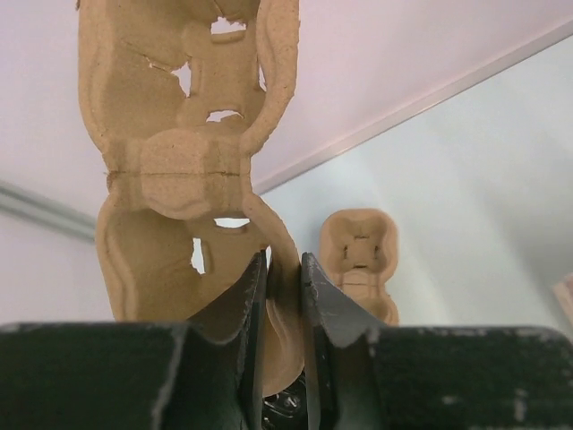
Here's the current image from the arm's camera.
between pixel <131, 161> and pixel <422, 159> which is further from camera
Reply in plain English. Between pixel <131, 161> and pixel <422, 159>, the object deeper in the scene is pixel <422, 159>.
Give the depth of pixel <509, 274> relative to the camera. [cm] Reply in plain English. Looking through the camera, pixel <509, 274> is about 45.3 cm away.
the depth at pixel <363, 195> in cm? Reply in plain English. Seen from the camera, pixel <363, 195> lies at a depth of 56.3 cm.
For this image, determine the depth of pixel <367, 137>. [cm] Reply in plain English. Pixel <367, 137> lies at roughly 60.1 cm from the camera.
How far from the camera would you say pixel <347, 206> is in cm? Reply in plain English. The depth of pixel <347, 206> is 56.6 cm.
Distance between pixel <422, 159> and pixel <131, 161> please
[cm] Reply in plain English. Taking depth into account, pixel <422, 159> and pixel <131, 161> are 49.3 cm apart.
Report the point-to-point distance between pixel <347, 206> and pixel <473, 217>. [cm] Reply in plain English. The segment joining pixel <347, 206> and pixel <473, 217> has a length of 18.2 cm.
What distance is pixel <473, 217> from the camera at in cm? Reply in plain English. Pixel <473, 217> has a depth from the camera of 49.4 cm.
